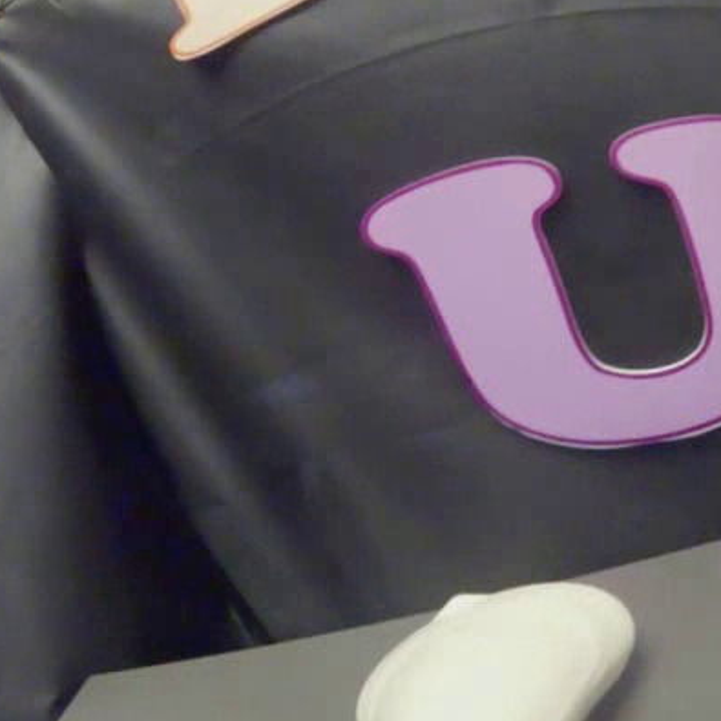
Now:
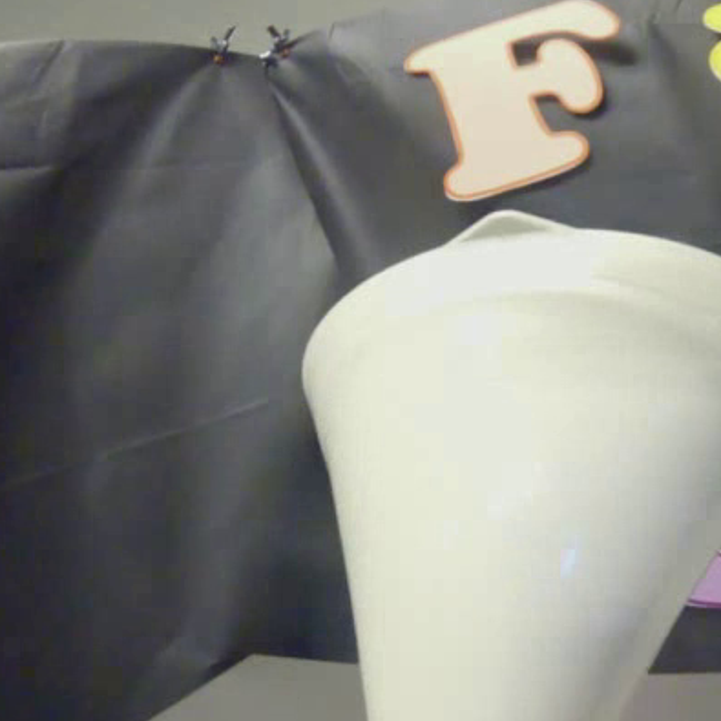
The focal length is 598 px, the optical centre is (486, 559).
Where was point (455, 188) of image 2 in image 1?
[183, 48]
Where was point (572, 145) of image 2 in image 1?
out of view
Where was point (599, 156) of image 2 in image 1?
out of view
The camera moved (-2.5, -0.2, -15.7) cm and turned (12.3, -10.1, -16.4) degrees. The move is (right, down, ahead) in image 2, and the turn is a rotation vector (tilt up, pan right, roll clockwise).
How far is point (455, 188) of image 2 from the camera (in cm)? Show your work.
In image 1: (183, 48)
Lens distortion: too large to triangulate
Estimated depth ≈ 51.4 cm
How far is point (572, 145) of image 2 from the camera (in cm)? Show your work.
In image 1: out of view, so can't triangulate
Estimated depth ≈ 45.7 cm
